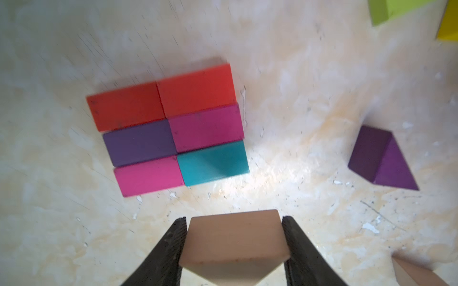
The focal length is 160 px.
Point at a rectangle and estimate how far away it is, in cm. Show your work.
Position in the image: (210, 127)
Edge pixels: (172, 135), (241, 121)
Size in the image = sqrt((241 - 172)^2 + (135 - 121)^2) = 70 px
True size: about 6.0 cm
Distance from the camera = focal length * true size / size in the image = 160 * 6.0 / 70 = 13.7 cm
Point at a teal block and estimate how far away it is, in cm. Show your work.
Position in the image: (218, 162)
Edge pixels: (181, 170), (246, 156)
Size in the image = sqrt((246 - 181)^2 + (170 - 156)^2) = 66 px
True size: about 6.0 cm
Distance from the camera = focal length * true size / size in the image = 160 * 6.0 / 66 = 14.5 cm
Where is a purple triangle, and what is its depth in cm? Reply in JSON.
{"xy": [393, 175], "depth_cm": 12.8}
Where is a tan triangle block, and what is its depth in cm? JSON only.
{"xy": [412, 275], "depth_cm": 16.2}
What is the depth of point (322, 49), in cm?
13.4
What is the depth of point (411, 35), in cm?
13.1
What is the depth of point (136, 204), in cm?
16.9
